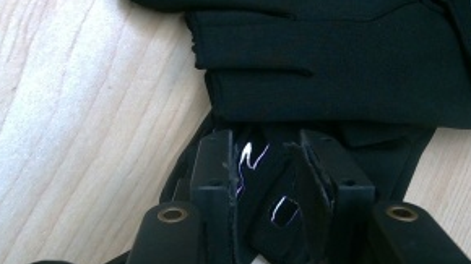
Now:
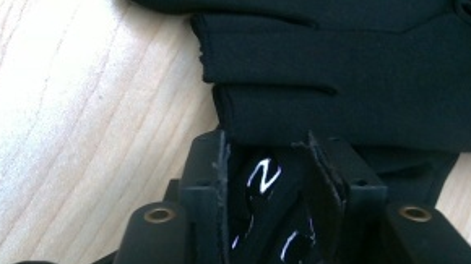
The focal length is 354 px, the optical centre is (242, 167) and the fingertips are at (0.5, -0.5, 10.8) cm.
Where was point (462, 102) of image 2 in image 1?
[430, 80]
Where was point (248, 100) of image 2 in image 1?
[235, 82]
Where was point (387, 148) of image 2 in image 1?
[363, 121]
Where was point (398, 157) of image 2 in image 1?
[374, 131]
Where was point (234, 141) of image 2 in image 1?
[226, 119]
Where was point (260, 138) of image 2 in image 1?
[247, 115]
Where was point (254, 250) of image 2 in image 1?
[246, 214]
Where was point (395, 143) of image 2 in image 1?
[368, 116]
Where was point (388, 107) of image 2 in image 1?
[361, 85]
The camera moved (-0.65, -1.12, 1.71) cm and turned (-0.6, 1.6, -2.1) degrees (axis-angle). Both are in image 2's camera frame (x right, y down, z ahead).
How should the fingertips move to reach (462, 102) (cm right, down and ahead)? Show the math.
In image 1: (430, 80)
Lens distortion: small
Corrected for the turn = (430, 80) rotated by (0.6, -1.6, 2.1) degrees = (421, 84)
Shift in x = 421 − 462 = -41 px
Pixels from centre = 421 − 242 = 179 px
Depth = (focal length × move right − pixels from centre × move ahead) ÷ shift = (354 × (-0.65) − 179 × 1.71) ÷ (-41) = (-230.1 − 306.09) ÷ (-41) = -536.19 ÷ (-41) = 13.1 cm
Right of the camera = (x − centre x) × depth ÷ focal length = (462 − 242) × 13.1 ÷ 354 = 8.1 cm
Down from the camera = (y − centre y) × depth ÷ focal length = (102 − 167) × 13.1 ÷ 354 = -2.4 cm
From the fingertips = (right, down, depth) − fingertips = (8.1, -2.4, 13.1) − (0.5, -0.5, 10.8) = (7.6, -1.9, 2.3) cm
Would closing now pinch that exact spot? no
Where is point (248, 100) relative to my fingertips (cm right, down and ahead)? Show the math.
In image 1: (235, 82)
Lens distortion: small
Corrected for the turn = (235, 82) rotated by (0.6, -1.6, 2.1) degrees = (228, 78)
Shift in y = 78 − 100 = -22 px
Pixels from centre = 78 − 167 = -89 px
Depth = (focal length × move down − pixels from centre × move ahead) ÷ shift = (354 × (-1.12) − (-89) × 1.71) ÷ (-22) = (-396.48 − (-152.19)) ÷ (-22) = -244.29 ÷ (-22) = 11.1 cm
Right of the camera = (x − centre x) × depth ÷ focal length = (248 − 242) × 11.1 ÷ 354 = 0.2 cm
Down from the camera = (y − centre y) × depth ÷ focal length = (100 − 167) × 11.1 ÷ 354 = -2.1 cm
From the fingertips = (right, down, depth) − fingertips = (0.2, -2.1, 11.1) − (0.5, -0.5, 10.8) = (-0.3, -1.6, 0.3) cm
Would closing now pinch that exact spot? maybe
